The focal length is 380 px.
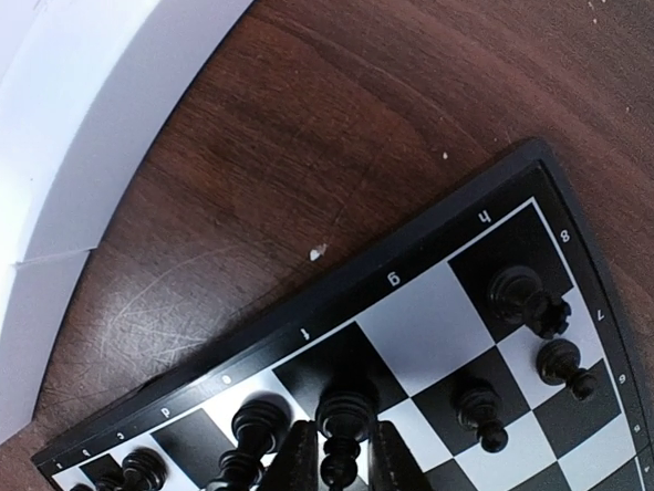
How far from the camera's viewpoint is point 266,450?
0.337 feet

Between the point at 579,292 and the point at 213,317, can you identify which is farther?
the point at 213,317

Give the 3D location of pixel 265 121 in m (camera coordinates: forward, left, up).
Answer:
(0.120, 0.021, 0.041)

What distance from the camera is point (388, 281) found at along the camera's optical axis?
4.17 inches

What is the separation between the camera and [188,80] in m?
0.116

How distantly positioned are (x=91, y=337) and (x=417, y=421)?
136 millimetres

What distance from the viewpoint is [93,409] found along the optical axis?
0.145m

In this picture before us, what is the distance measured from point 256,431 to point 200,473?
0.047 meters

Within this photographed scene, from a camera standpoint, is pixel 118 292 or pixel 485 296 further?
pixel 118 292

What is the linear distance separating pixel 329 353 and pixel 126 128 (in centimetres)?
9.5

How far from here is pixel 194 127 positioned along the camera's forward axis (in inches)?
4.81

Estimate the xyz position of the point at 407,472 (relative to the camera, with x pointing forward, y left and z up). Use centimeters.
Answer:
(6.7, -1.6, -4.7)

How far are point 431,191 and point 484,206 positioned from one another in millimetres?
21

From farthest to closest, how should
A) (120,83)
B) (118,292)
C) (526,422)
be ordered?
(118,292), (526,422), (120,83)

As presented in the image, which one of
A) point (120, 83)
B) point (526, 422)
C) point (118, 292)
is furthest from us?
point (118, 292)

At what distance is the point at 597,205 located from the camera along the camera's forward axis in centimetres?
11.1

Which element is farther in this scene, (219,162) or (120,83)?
(219,162)

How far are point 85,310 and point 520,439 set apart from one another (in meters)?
0.179

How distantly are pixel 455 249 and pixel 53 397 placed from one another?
0.654ft

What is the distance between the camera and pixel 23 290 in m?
0.101

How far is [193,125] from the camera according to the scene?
12.2cm

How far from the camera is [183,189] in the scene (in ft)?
0.412

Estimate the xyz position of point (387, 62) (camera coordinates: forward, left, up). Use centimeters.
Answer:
(11.3, -2.0, 6.0)
